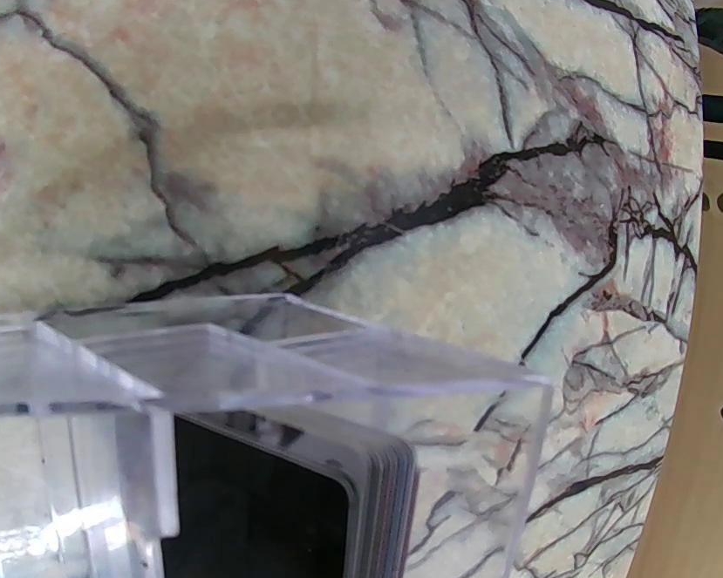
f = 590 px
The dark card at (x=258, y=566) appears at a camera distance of 0.090m.
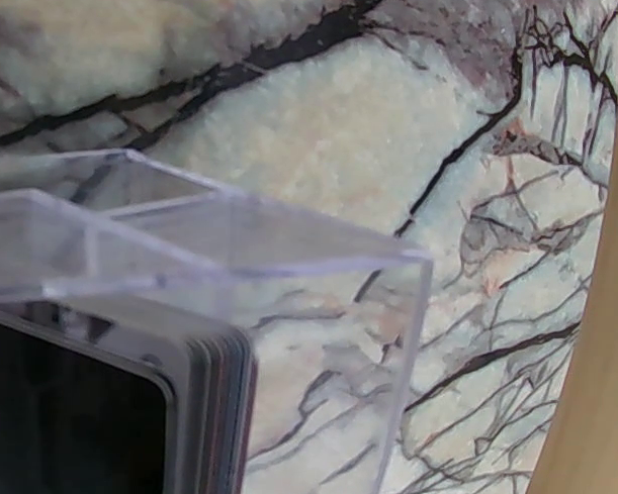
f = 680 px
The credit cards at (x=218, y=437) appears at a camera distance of 0.087m.
